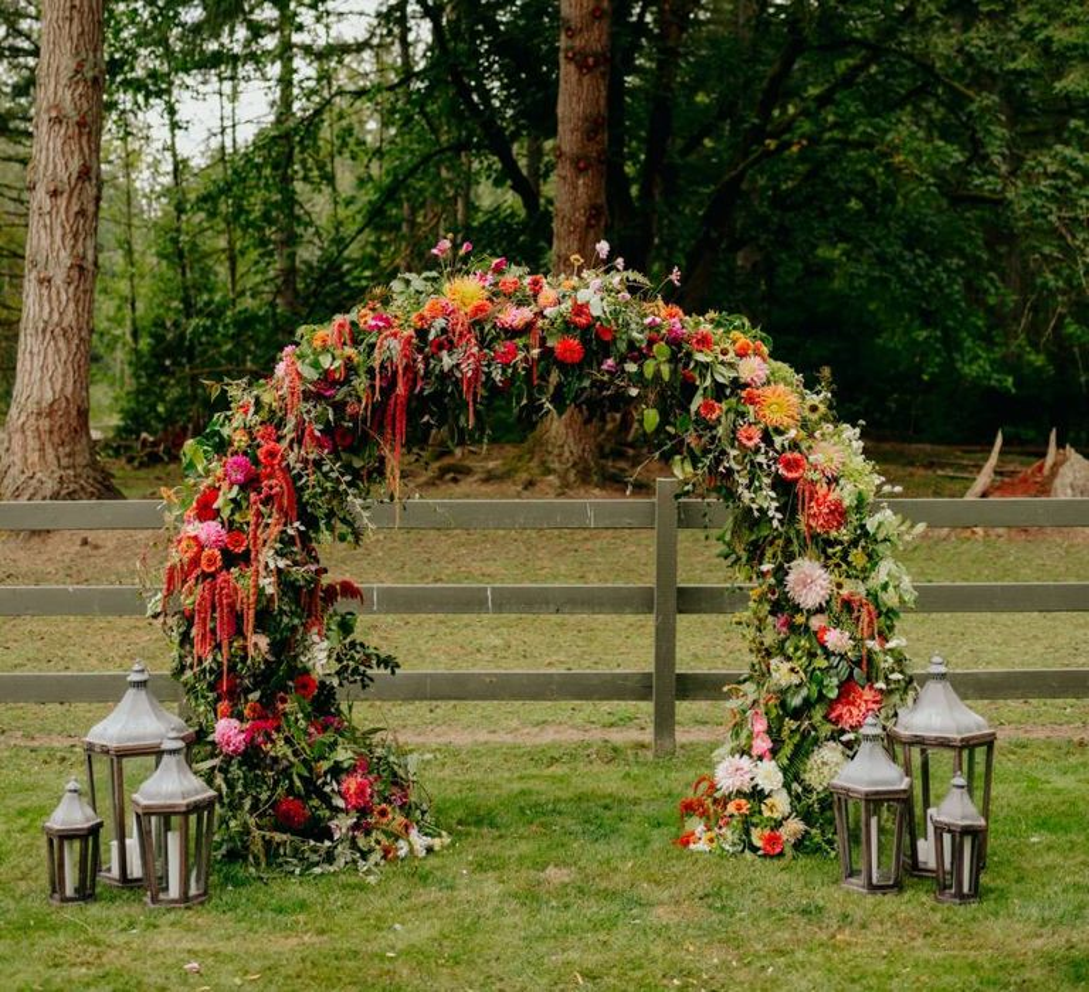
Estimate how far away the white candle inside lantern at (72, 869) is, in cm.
512.9
